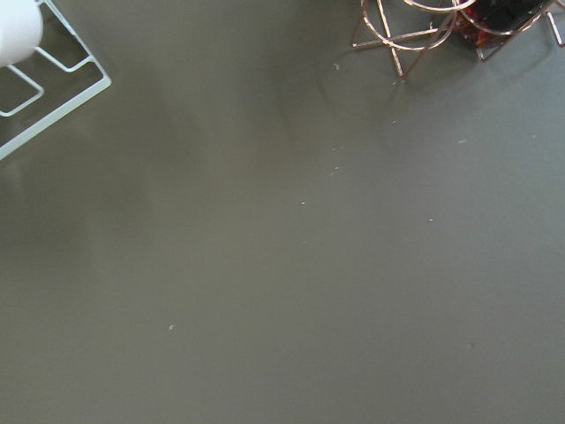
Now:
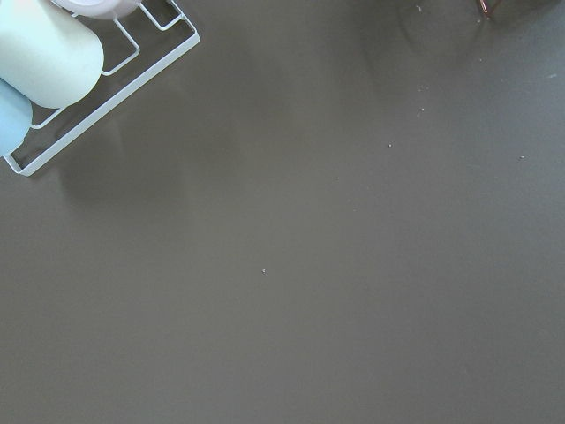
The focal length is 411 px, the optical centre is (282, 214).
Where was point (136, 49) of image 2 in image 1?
[39, 91]
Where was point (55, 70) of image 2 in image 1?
out of view
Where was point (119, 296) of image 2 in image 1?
out of view
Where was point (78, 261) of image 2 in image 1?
out of view
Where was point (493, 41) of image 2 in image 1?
[406, 105]
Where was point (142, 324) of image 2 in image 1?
out of view
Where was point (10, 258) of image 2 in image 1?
out of view
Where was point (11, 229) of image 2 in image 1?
out of view
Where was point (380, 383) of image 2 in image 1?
out of view
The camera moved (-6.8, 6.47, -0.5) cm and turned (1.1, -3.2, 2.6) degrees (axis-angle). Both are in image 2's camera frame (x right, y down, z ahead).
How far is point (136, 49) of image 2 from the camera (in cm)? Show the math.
In image 1: (39, 91)
Lens distortion: small
With the camera's turn undone = (39, 91) rotated by (-1.1, 3.2, -2.6) degrees = (65, 113)
Disparity in x = 65 - 136 = -71 px
Pixels from centre = 65 - 282 = -217 px
Depth = (focal length * move right - pixels from centre * move ahead) / disparity = (411 * (-6.8) - (-217) * (-0.5)) / (-71) = (-2794.8 - 108.5) / (-71) = -2903.3 / (-71) = 40.9 cm
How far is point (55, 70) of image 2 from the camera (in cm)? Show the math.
In image 1: out of view, so can't triangulate
Depth ~ 31.0 cm
